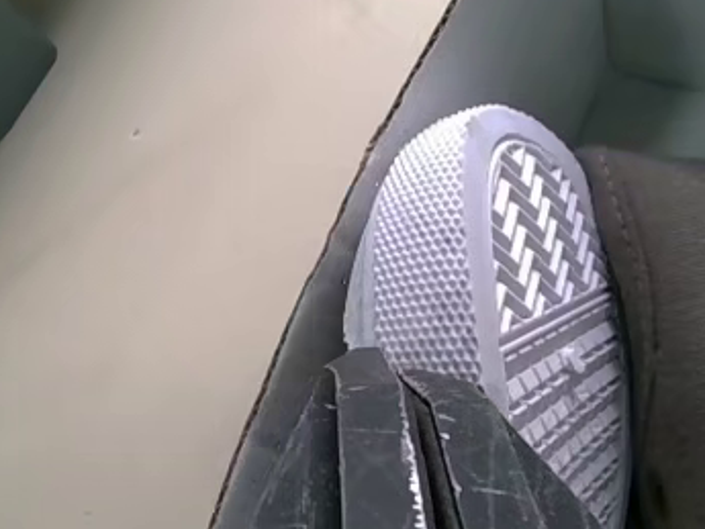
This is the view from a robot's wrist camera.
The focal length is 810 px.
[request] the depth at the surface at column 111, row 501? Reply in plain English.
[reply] About 207 millimetres.
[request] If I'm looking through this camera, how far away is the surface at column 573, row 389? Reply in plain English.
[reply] The surface at column 573, row 389 sits about 118 millimetres away.
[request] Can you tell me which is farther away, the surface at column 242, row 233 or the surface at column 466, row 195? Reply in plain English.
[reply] The surface at column 242, row 233, I'd say.
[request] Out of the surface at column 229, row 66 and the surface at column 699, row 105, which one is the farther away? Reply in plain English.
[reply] That's the surface at column 229, row 66.
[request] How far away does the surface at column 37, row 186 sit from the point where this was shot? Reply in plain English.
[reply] 258 millimetres.
